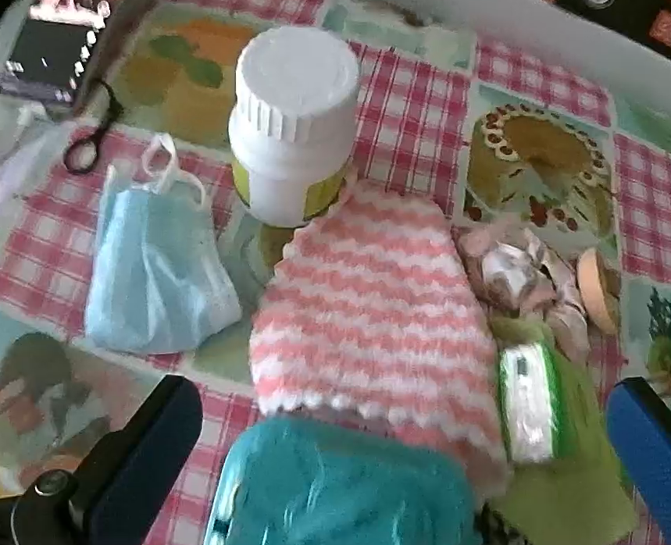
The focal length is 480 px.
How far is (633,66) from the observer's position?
349 millimetres

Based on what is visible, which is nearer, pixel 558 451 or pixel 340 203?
pixel 558 451

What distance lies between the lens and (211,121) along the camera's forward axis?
278mm

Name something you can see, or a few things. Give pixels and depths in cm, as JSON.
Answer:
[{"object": "teal box", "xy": [333, 543], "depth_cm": 12.6}, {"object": "blue face mask", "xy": [153, 270], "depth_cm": 21.5}, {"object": "pink striped knit cloth", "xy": [369, 317], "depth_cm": 21.9}]

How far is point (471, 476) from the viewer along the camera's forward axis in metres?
0.162

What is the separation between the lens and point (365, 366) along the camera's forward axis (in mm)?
192

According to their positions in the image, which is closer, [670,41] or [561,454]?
[561,454]

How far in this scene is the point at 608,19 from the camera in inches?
12.74

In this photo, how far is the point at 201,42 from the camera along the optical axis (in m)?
0.299

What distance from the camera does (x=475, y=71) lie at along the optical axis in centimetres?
32.1

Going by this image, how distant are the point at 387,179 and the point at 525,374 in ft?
0.497

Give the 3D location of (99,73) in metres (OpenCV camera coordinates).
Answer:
(-0.167, -0.132, 0.282)

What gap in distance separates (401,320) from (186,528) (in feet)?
0.470

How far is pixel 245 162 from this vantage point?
0.206 metres

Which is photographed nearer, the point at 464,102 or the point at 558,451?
the point at 558,451

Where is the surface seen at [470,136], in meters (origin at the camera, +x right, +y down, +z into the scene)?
(0.088, -0.090, 0.300)

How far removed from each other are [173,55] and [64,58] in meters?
0.078

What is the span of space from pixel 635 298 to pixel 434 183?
0.154 meters
